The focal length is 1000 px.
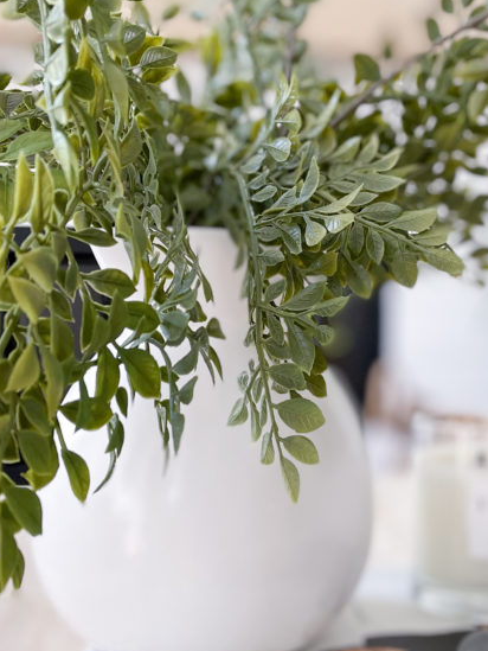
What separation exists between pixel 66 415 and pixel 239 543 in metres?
0.20

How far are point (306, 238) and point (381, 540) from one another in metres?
0.63

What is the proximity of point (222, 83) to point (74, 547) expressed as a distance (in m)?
0.28

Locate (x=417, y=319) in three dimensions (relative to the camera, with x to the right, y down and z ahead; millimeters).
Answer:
(486, -17, 2766)

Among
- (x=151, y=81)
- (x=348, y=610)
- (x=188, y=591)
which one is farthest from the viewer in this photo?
(x=348, y=610)

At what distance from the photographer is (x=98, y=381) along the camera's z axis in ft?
1.15

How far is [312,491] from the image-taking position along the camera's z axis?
1.74 ft

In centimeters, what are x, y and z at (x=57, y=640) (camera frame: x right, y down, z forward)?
(-14, 23, 74)

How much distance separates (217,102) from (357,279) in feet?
0.62

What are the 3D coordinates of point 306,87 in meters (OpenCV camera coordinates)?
(0.04, -0.14, 0.57)

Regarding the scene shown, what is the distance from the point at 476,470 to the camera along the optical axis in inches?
26.9

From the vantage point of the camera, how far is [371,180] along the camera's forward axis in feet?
1.38

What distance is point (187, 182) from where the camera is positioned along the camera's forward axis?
550mm

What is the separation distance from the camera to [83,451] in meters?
0.53

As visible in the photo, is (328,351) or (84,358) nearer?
(84,358)

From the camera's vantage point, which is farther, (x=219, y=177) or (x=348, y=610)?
(x=348, y=610)

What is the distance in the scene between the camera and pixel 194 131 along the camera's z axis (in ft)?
1.76

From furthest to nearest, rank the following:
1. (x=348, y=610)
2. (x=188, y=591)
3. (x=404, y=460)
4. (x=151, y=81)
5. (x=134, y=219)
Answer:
(x=404, y=460)
(x=348, y=610)
(x=188, y=591)
(x=151, y=81)
(x=134, y=219)

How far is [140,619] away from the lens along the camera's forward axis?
0.53 m

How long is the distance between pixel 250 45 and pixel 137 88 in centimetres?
24

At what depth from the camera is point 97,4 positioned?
0.33 metres

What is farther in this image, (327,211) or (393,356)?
(393,356)

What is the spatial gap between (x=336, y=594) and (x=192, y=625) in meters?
0.09
